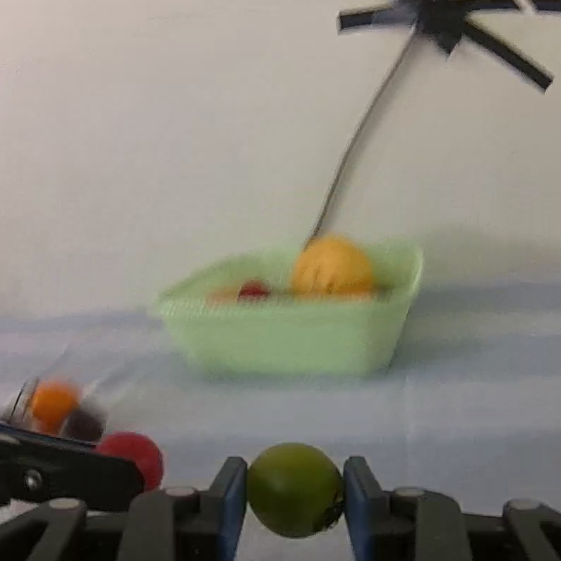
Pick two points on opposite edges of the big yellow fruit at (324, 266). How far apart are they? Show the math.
True size ~ 6.1 cm
Opposite edges: (293, 266), (372, 266)
Size in the image = 372 - 293 = 79 px
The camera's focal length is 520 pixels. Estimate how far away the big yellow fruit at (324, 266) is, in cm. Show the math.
Depth = focal length * true size / size in the image = 520 * 6.1 / 79 = 40.2 cm
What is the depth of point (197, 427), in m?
0.281
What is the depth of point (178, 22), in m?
0.411
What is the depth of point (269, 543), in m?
0.194
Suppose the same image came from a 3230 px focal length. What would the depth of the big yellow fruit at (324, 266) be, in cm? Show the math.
Depth = focal length * true size / size in the image = 3230 * 6.1 / 79 = 249.4 cm
